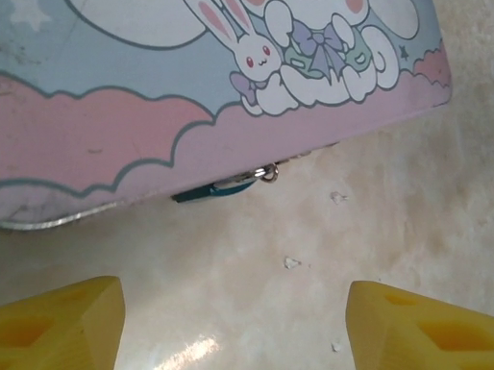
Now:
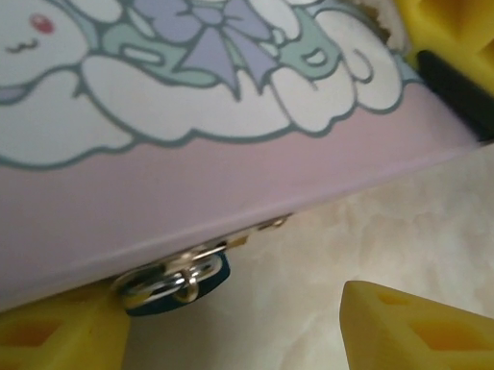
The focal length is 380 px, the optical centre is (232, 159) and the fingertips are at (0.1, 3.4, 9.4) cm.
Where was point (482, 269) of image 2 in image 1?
[415, 188]
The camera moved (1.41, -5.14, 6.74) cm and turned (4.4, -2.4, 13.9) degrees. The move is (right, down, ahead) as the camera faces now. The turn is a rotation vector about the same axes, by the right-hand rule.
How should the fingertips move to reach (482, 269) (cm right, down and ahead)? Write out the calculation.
Match in image 1: (415, 188)
Lens distortion: small
Corrected for the turn = (415, 188) rotated by (-4.4, 2.4, -13.9) degrees = (441, 170)
Parallax in y = 170 - 269 = -99 px
Pixels from centre = 170 - 159 = 11 px
Depth = (focal length * move down - pixels from centre * move ahead) / parallax = (380 * (-5.14) - 11 * 6.74) / (-99) = (-1953.2 - 74.14) / (-99) = -2027.34 / (-99) = 20.5 cm
Right of the camera ~ 13.7 cm
Down from the camera ~ 6.0 cm
Offset = (right, down, depth) - fingertips = (13.7, 6.0, 20.5) - (0.1, 3.4, 9.4) = (13.6, 2.6, 11.1) cm
Is that point where the fingertips would close? no
